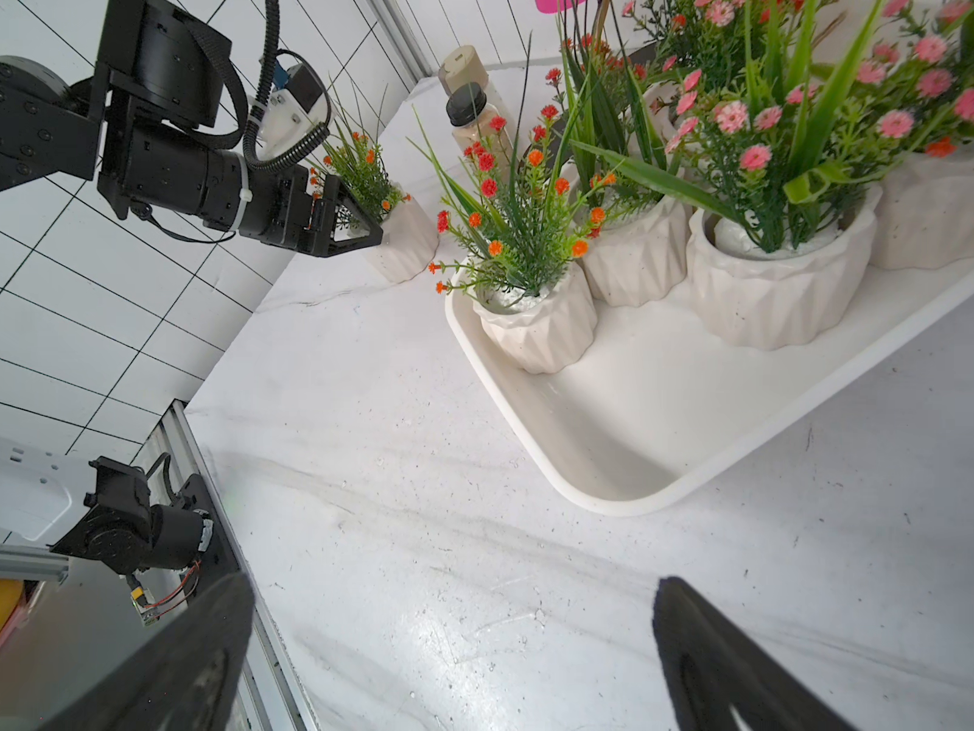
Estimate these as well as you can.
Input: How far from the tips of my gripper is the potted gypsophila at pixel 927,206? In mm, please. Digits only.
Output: 310
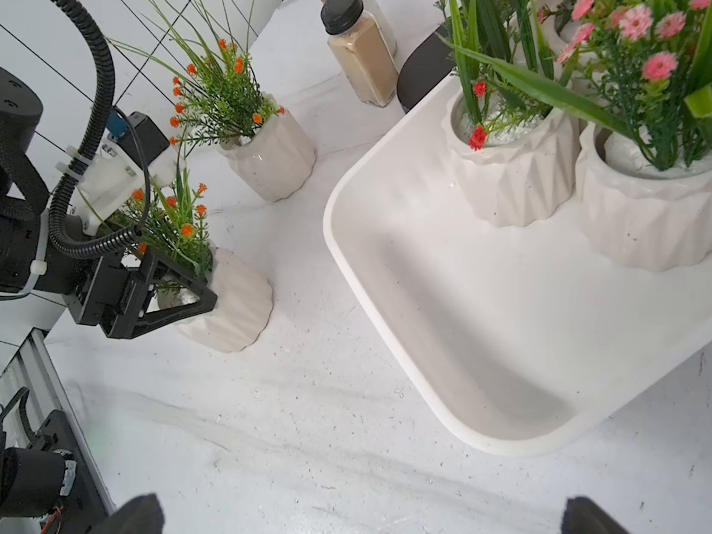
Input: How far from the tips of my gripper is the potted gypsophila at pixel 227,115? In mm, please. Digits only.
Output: 395
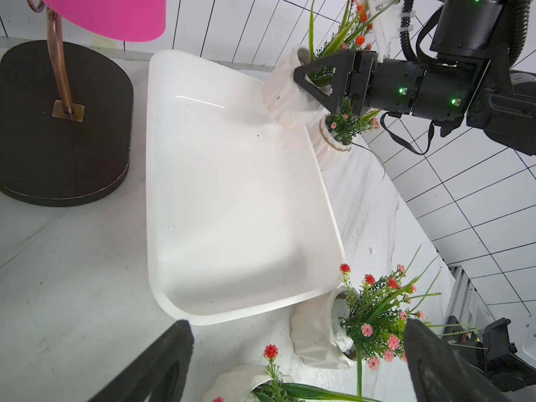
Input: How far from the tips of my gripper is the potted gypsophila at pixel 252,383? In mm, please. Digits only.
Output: 147
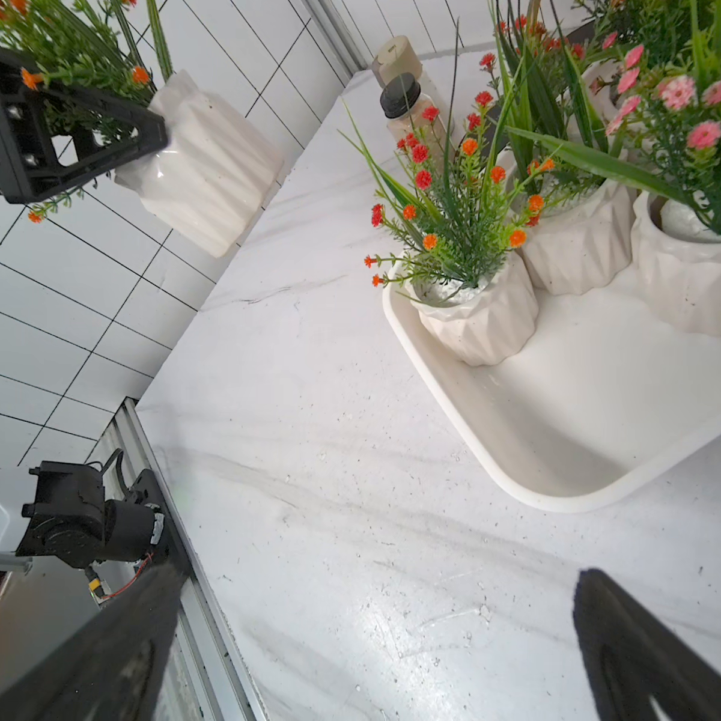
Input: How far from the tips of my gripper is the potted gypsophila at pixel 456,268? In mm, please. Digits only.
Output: 226
